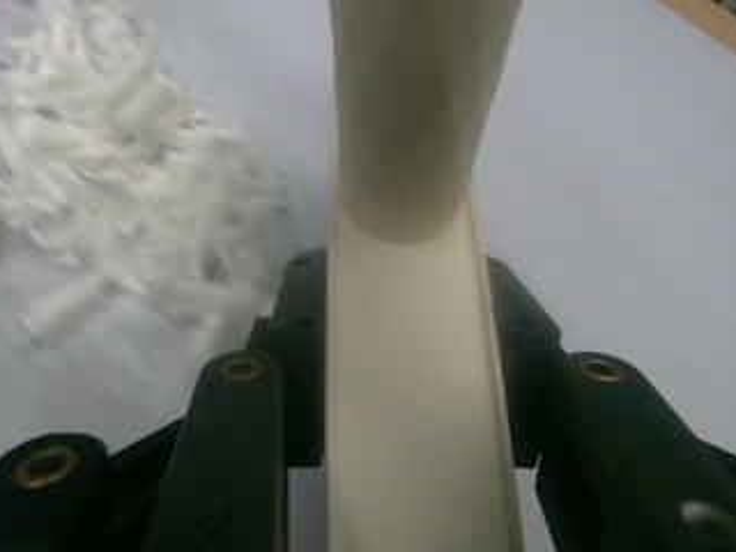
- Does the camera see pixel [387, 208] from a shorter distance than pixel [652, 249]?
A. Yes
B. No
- A
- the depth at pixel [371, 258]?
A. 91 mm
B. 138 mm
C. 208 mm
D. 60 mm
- A
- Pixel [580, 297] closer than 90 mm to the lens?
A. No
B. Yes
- A
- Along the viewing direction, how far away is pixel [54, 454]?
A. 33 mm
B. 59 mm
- B
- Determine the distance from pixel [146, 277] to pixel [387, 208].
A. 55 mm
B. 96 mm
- B
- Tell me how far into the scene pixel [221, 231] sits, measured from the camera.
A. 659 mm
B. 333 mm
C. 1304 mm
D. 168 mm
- D
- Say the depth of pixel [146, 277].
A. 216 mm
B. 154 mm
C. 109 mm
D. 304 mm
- B
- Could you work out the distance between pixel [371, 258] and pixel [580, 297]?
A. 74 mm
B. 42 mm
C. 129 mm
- C
